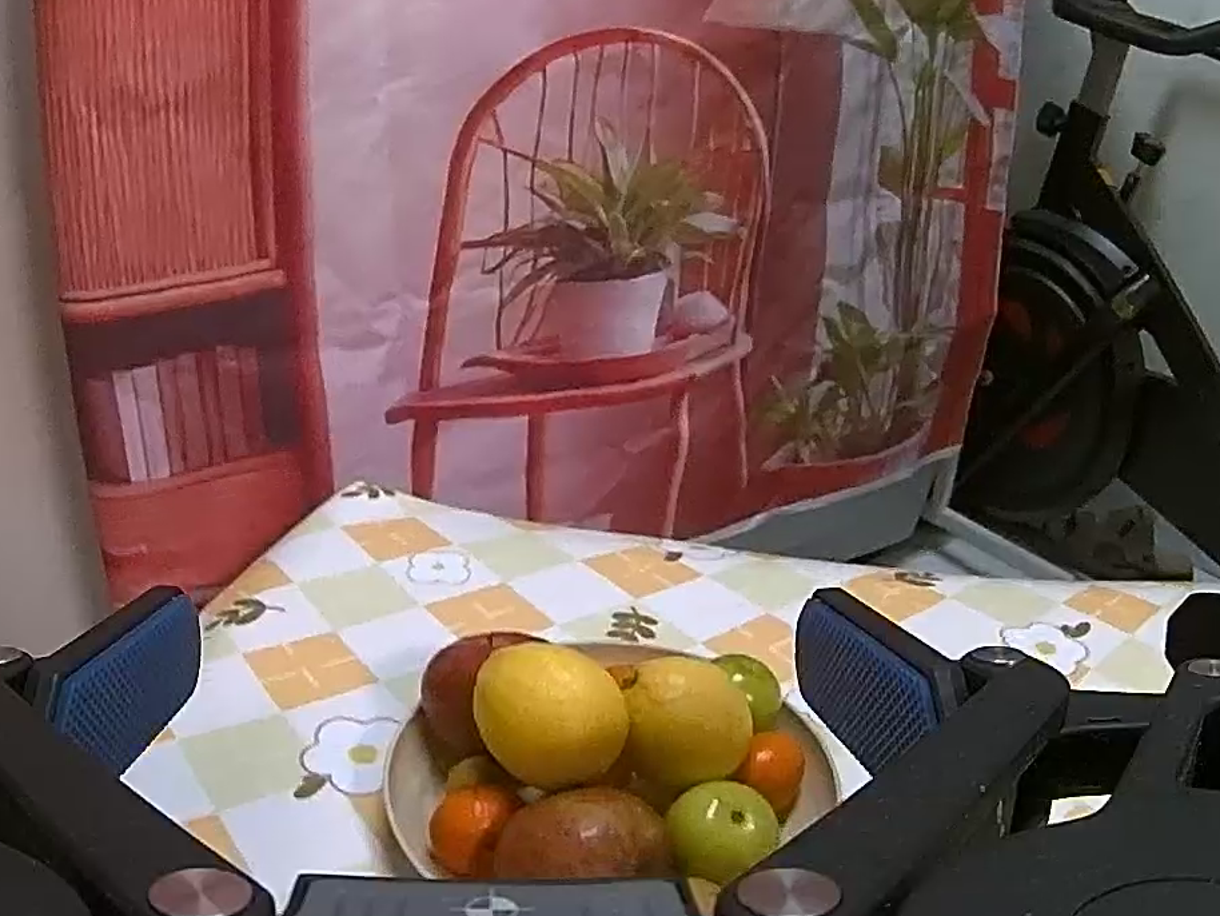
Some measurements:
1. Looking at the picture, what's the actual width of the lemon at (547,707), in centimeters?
5.7 cm, roughly.
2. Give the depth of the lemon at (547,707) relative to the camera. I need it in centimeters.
It's roughly 35.9 cm from the lens.
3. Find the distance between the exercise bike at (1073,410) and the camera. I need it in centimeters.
Somewhere near 135.6 cm.
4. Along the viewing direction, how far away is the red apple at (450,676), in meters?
Looks like 0.417 m.
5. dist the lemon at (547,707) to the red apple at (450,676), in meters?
Looks like 0.070 m.
